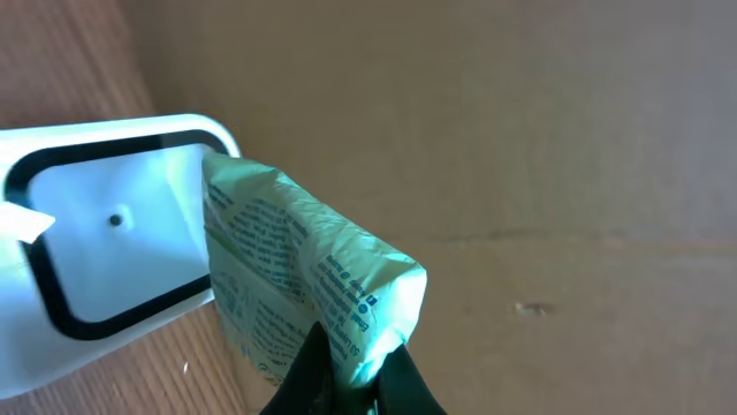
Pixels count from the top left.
Along the viewing direction, how far away is the white scanner at <105, 243>, in inches? Return JSON. -> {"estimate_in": 5.5}
I need the actual distance from the surface at <511, 108> to the white scanner at <105, 243>, not the on-screen one. In inches, please. Return JSON. -> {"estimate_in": 7.4}
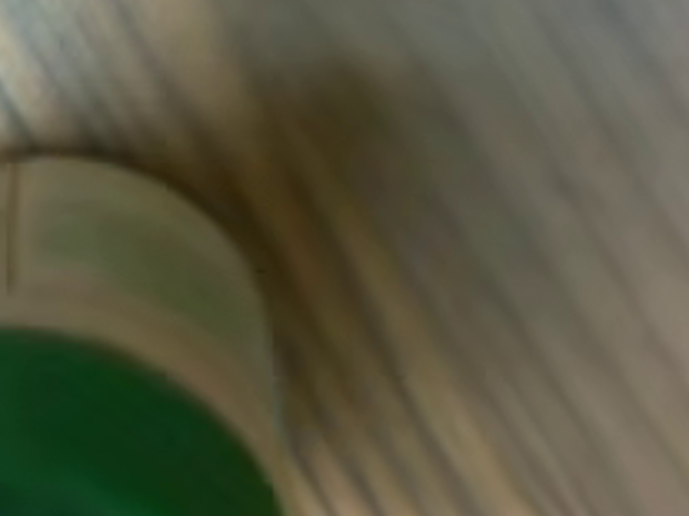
Along the viewing direction, how far away is the surface at <144, 361>, in inches? Return JSON. -> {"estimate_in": 4.3}
I need the actual distance from the surface at <644, 447> to the surface at <11, 24>, not the on-screen one. In inches, please. Return JSON. -> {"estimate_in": 4.8}
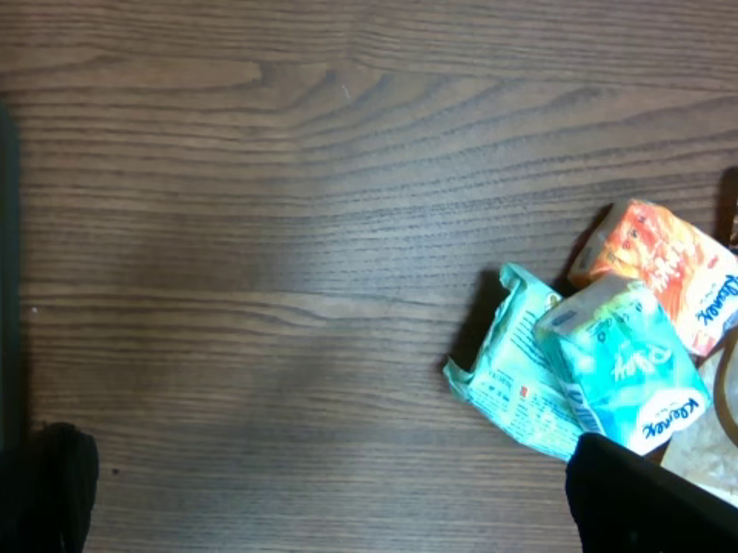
Along the viewing direction, how far away is the surface at <93, 231>, in inches? Return JSON. -> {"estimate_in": 9.9}
I need the actual distance from the surface at <263, 392> to the teal packets at <605, 369>, not the on-screen one. In inches, please. Return JSON. -> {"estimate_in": 6.5}
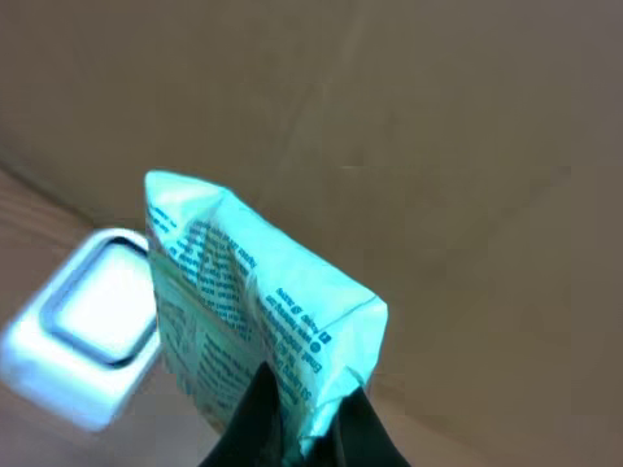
Along the viewing direction, how far away is the mint-green packet at <252, 323>, in inches? Return JSON. -> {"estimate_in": 3.7}
I need the actual distance from the brown cardboard wall at <492, 155> to the mint-green packet at <252, 323>, not the on-screen one. In inches, please. Return JSON. -> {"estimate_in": 7.9}
